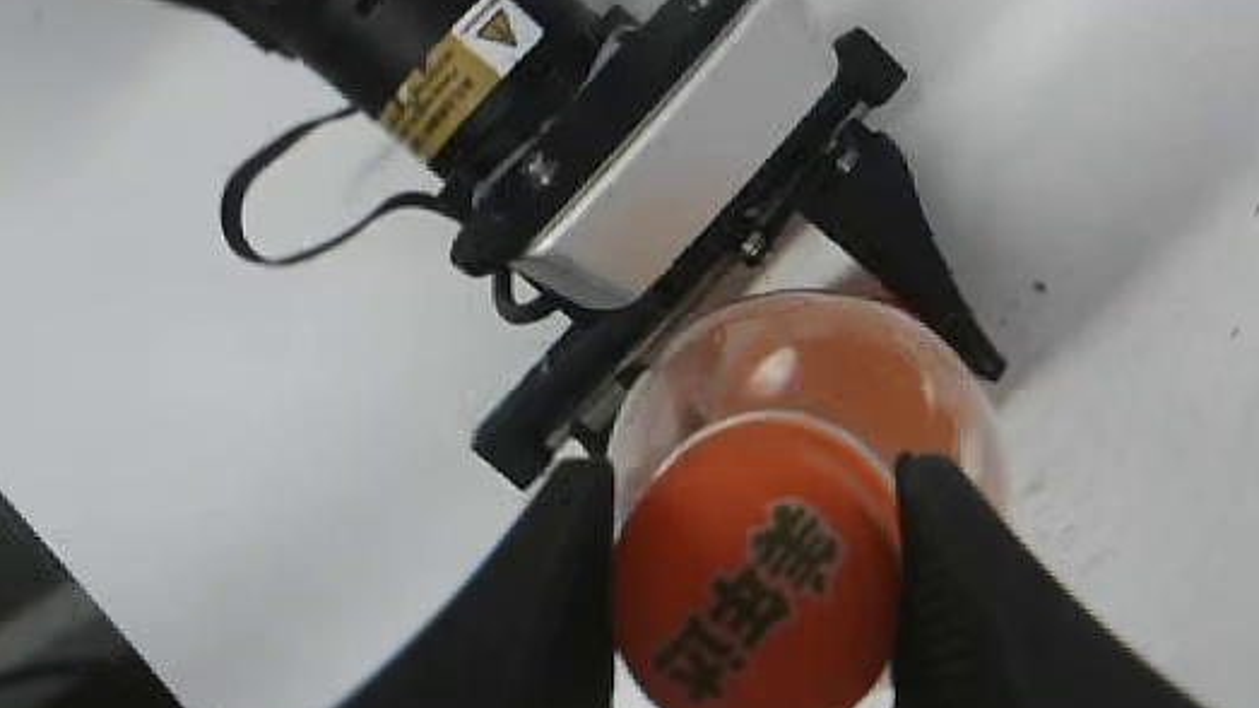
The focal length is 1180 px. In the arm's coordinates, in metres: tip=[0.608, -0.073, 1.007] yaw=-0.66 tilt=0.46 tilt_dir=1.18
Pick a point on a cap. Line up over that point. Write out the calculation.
Cap: at (759, 581)
Spot straight below the gripper: (759, 554)
Error right in the picture ≈ 0.001 m
Error up in the picture ≈ -0.002 m
Picture right, in the arm's axes = (cos(yaw), sin(yaw)) = (cos(-0.66), sin(-0.66)) = (0.790, -0.613)
Picture up, in the arm's axes = (-sin(yaw), cos(yaw)) = (0.613, 0.790)
Move = error right · picture right + error up · picture up = 0.001 · (0.790, -0.613) + (-0.002) · (0.613, 0.790) = (0.000, -0.002) m
Target = tip + move = (0.608, -0.073) + (0.000, -0.002) = (0.608, -0.075) m
Distance to move = √(0.000² + (-0.002)²) = 0.002 m
Lined up before the move (within 0.02 m)? 0.002 < 0.02, so yes
